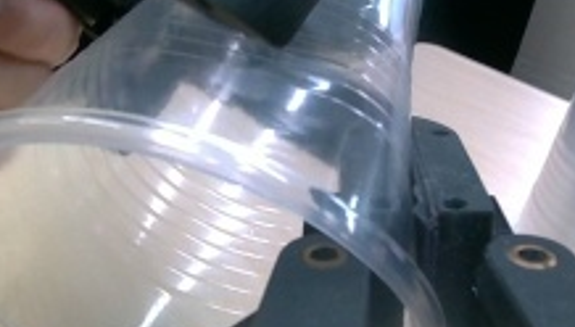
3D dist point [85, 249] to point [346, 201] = 0.084m
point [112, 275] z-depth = 0.142m
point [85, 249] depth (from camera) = 0.137m
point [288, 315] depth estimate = 0.063m
